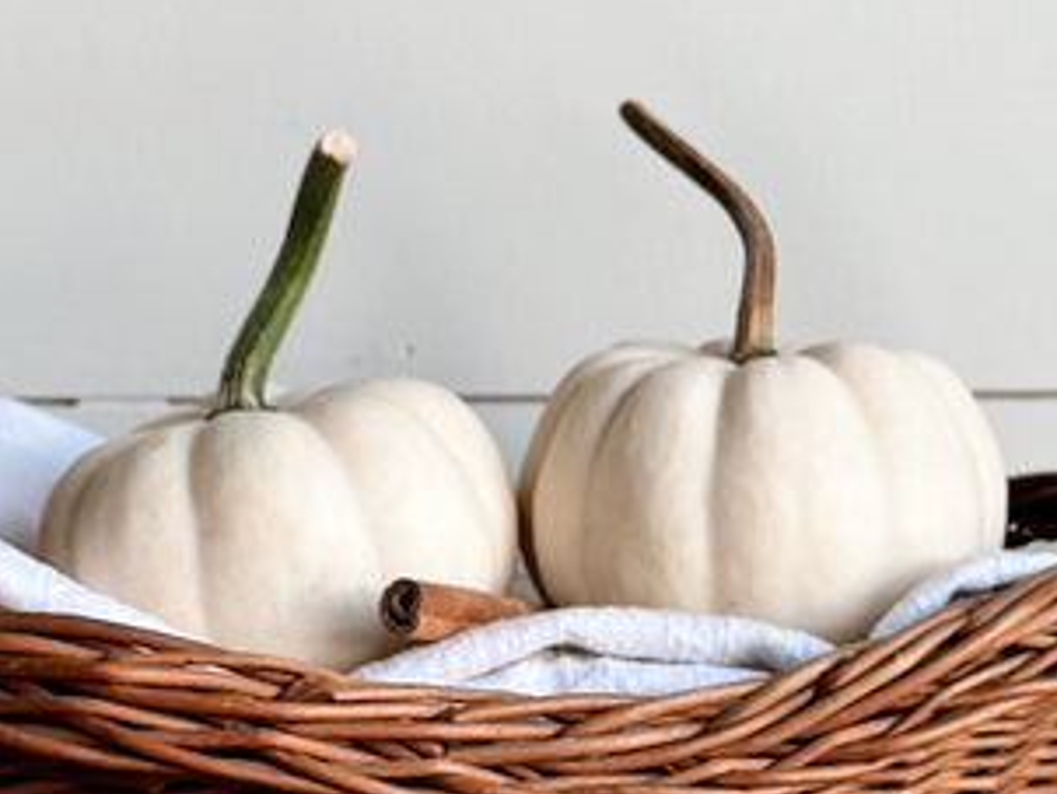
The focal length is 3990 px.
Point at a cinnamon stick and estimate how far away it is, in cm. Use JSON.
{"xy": [442, 610], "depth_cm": 67.9}
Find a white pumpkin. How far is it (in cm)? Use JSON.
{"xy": [754, 463], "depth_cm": 71.8}
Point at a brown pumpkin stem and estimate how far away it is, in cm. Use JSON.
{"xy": [740, 218], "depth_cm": 77.0}
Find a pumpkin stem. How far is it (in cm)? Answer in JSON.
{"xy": [285, 278], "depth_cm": 72.8}
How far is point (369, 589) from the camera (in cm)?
69.2
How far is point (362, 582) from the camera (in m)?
0.692
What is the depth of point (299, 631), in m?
0.687
